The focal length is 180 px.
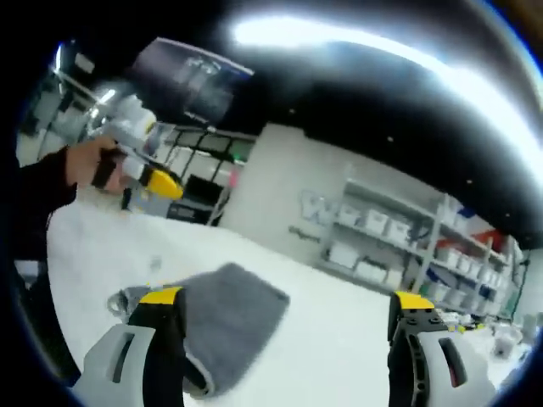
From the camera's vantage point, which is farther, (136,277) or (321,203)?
(321,203)

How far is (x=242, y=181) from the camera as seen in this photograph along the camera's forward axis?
146.08 inches

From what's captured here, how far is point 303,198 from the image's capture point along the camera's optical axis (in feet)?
11.09

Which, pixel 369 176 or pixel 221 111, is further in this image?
pixel 369 176

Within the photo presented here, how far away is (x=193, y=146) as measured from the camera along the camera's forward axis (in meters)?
4.80

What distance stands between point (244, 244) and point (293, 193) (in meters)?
2.52

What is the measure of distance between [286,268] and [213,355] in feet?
2.33

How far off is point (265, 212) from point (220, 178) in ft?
5.79

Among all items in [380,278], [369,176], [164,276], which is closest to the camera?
[164,276]

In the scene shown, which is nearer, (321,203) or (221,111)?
(221,111)

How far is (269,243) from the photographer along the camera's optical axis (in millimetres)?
3354

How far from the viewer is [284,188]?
3.49 meters

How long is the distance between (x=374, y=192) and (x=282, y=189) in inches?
68.63

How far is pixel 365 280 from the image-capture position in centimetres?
241.5

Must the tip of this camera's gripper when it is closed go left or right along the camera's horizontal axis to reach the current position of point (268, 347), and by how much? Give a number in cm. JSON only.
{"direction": "left", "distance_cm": 3.4}

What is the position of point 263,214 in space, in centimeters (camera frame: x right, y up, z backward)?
(-36.9, -5.0, -348.3)

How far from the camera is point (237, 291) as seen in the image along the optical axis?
38.2 cm

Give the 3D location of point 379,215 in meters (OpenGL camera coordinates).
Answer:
(1.396, -0.062, -2.334)

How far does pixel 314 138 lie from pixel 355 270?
2657mm

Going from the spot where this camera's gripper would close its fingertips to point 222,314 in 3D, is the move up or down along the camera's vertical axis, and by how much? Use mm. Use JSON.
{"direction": "down", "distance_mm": 123}

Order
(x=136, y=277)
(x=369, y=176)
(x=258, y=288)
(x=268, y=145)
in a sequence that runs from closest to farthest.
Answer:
(x=136, y=277), (x=258, y=288), (x=369, y=176), (x=268, y=145)

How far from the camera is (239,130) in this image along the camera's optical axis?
169.53 inches

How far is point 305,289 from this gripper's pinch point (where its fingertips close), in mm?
544

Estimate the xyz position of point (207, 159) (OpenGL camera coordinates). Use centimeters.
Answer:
(-209.4, 144.4, -458.4)

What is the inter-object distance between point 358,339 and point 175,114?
974 mm

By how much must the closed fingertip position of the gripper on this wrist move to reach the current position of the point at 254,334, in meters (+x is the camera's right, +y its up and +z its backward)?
(-0.056, -0.146, -0.116)

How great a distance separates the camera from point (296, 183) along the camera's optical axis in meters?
3.45
